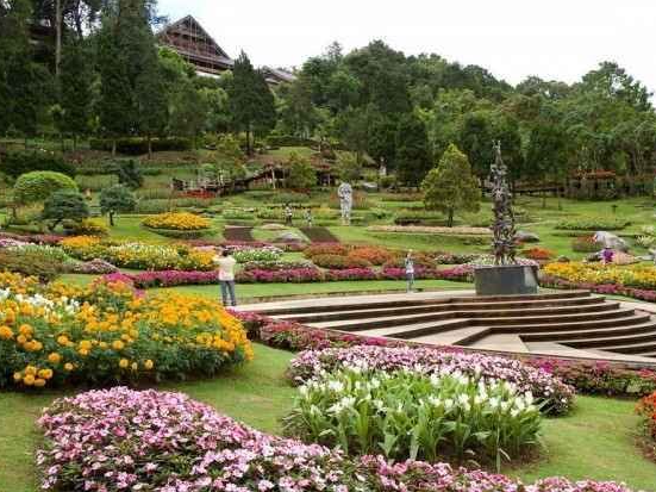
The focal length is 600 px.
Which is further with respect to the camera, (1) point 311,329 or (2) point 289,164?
(2) point 289,164

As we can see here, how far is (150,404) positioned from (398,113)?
6783cm

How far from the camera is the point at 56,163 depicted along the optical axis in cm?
3946

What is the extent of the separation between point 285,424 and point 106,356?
2.06 meters

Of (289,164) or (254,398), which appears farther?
(289,164)

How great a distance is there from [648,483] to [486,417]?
1663 mm

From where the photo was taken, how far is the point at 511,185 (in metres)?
54.0

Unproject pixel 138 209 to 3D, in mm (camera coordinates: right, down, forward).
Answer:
(-11452, -2242, 36104)

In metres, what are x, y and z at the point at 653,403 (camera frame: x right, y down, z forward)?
(3.97, 1.92, 7.30)

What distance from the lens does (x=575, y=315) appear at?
13.7 m

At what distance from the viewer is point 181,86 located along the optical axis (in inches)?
2305

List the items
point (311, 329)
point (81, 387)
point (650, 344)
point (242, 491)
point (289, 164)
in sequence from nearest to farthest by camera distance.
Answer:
point (242, 491) < point (81, 387) < point (311, 329) < point (650, 344) < point (289, 164)

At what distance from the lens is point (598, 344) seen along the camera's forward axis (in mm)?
12916

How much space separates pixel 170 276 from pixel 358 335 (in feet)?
26.7

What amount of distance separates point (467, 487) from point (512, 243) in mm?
12318

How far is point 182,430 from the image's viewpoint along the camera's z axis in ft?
15.2

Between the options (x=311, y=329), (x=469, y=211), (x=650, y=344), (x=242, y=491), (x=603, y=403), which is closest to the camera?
(x=242, y=491)

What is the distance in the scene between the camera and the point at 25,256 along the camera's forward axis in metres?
14.8

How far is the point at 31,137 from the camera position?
52.4 metres

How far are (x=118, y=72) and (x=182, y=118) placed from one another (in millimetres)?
6783

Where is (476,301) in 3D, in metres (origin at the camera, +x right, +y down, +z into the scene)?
(3.52, 1.32, 14.10)

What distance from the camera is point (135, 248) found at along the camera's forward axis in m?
22.1

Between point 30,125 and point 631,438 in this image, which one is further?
point 30,125
